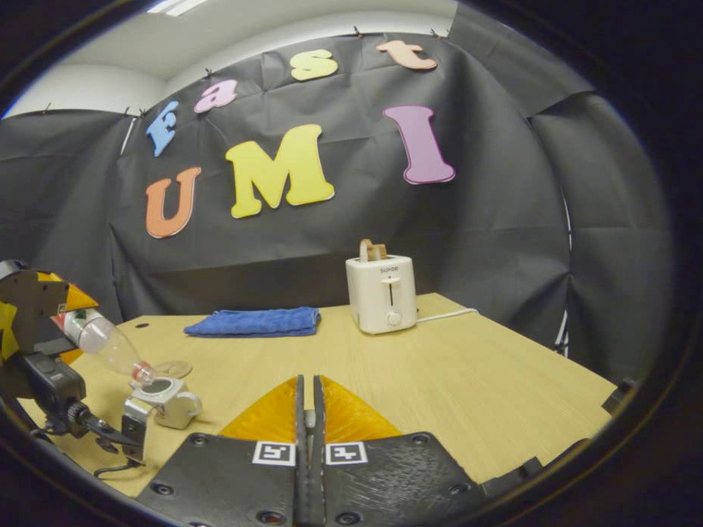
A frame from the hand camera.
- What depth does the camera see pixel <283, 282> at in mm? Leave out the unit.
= 728
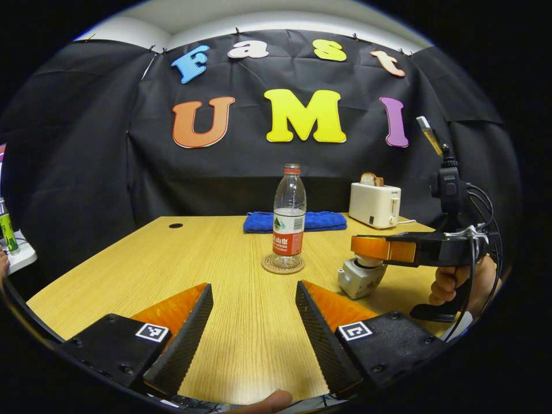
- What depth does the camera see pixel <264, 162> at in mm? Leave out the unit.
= 705
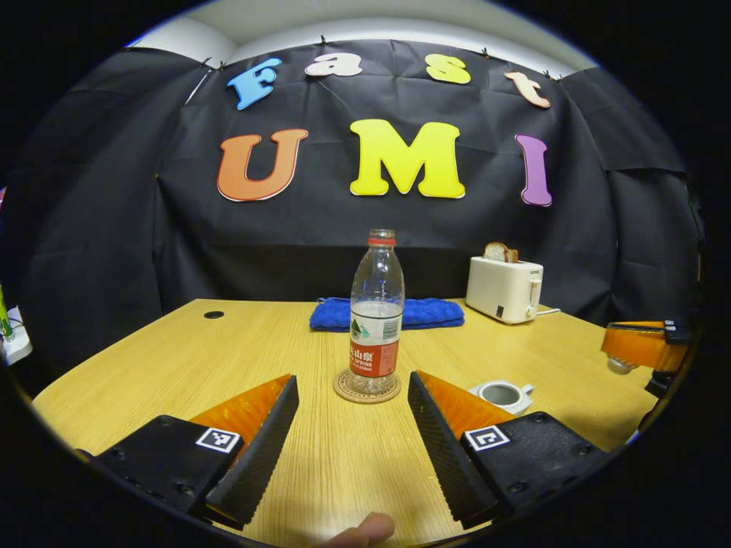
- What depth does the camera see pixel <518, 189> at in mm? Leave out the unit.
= 626
